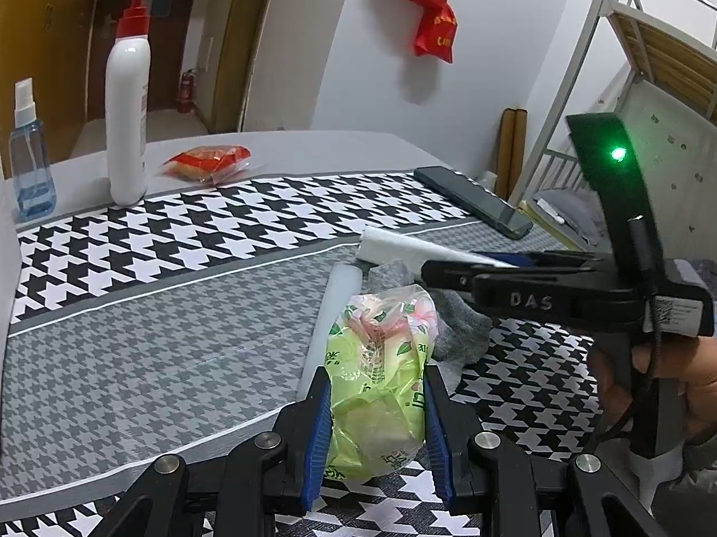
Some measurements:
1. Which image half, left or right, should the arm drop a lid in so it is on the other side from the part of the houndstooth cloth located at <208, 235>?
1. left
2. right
2
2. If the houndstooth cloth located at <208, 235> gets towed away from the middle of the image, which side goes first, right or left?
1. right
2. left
2
